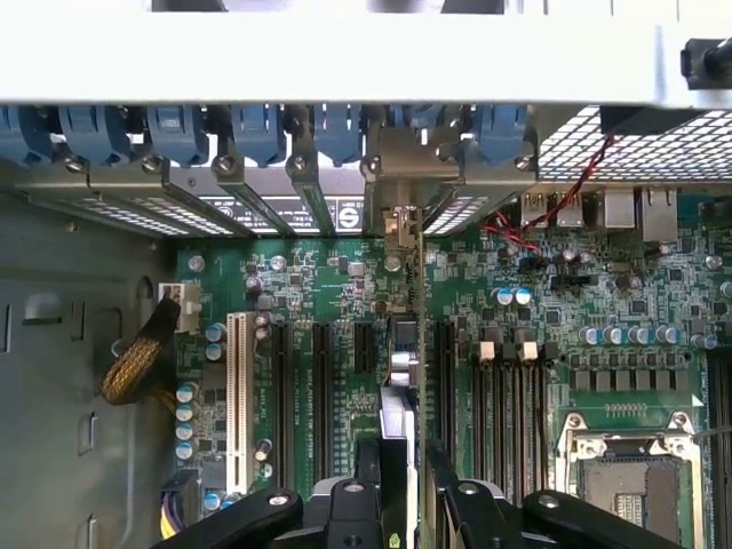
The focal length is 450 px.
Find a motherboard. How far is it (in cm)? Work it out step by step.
Position in the image: (567, 368)
Endpoints: (177, 368), (712, 376)
Span in the image = sqrt((712 - 177)^2 + (376 - 368)^2) = 535 px
Real span ≈ 27.7 cm
Distance from the camera = focal length * real span / span in the image = 450 * 27.7 / 535 = 23.3 cm
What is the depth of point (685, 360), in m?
0.233
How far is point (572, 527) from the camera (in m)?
0.083
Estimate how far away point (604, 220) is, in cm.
20.8
